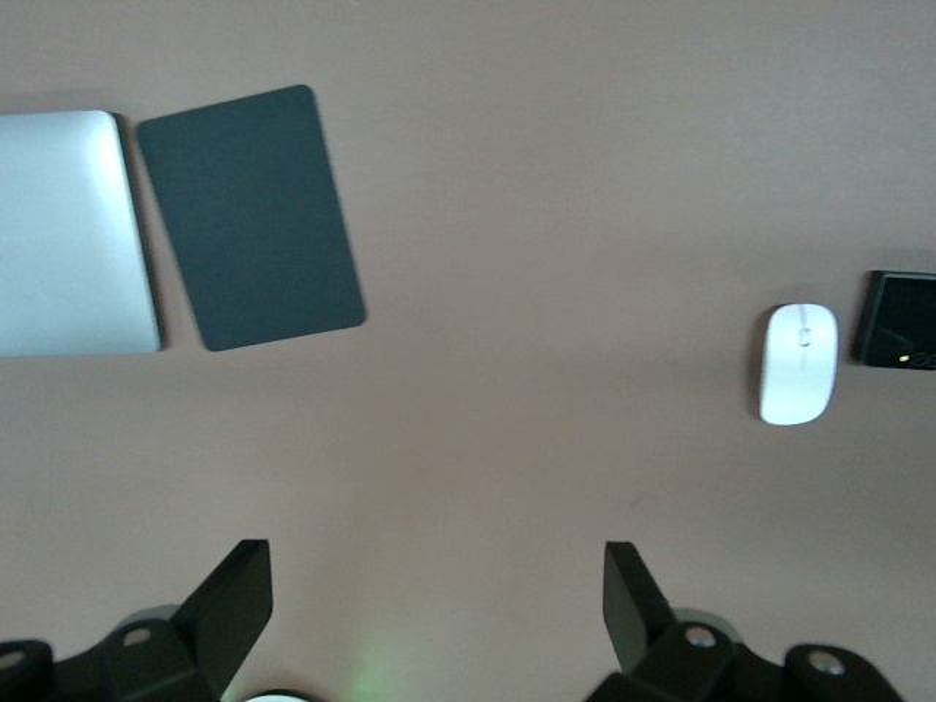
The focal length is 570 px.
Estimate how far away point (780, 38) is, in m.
0.440
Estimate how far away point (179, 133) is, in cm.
48.0
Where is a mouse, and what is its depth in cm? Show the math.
Location: (800, 344)
Edges: (793, 425), (805, 303)
Span in pixels = sqrt((805 - 793)^2 + (425 - 303)^2) = 123 px
Actual span ≈ 11.2 cm
Distance = focal length * actual span / span in pixels = 570 * 11.2 / 123 = 51.9 cm
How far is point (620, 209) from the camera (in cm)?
48.2
